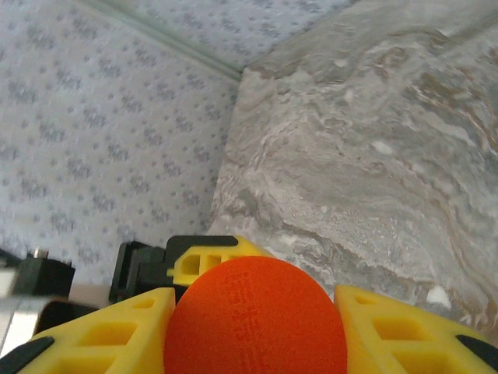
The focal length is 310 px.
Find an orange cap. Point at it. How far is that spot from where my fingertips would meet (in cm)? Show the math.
Where the fingertips would meet: at (253, 302), depth ≈ 9.3 cm
Orange cap: at (254, 315), depth ≈ 7.9 cm
Forward = object depth − fingertip depth = 7.9 − 9.3 = -1.4 cm
Right of the fingertips ≈ 0.0 cm
Down from the fingertips ≈ -0.2 cm
Straight-line distance = √(forward² + right² + down²) = √((-1.4)² + 0.0² + (-0.2)²) = 1.4 cm
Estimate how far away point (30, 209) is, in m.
0.594
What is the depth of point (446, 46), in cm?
34.1
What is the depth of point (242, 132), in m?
0.696
